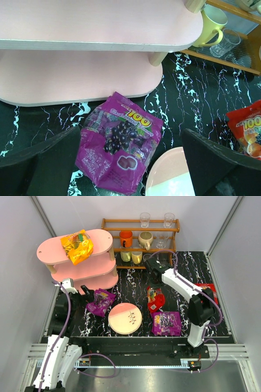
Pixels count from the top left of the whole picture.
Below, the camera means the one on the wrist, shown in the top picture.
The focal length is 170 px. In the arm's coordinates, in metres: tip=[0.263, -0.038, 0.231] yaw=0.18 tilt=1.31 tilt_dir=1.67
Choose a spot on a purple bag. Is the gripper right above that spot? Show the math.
Purple bag: at (120, 142)
Spot straight below the gripper: (102, 159)
Offset right in the image ≈ 0.029 m
Offset up in the image ≈ 0.029 m
Image right, in the arm's axes = (cos(yaw), sin(yaw)) = (cos(0.18), sin(0.18)) = (0.984, 0.179)
Image up, in the arm's axes = (-sin(yaw), cos(yaw)) = (-0.179, 0.984)
Move = offset right · image right + offset up · image up = 0.029 · (0.984, 0.179) + 0.029 · (-0.179, 0.984) = (0.023, 0.034) m
Target = tip + move = (0.263, -0.038) + (0.023, 0.034) = (0.286, -0.004) m
Length of the move = √(0.023² + 0.034²) = 0.041 m
Lined up (within 0.02 m)? 0.041 ≥ 0.02, so no
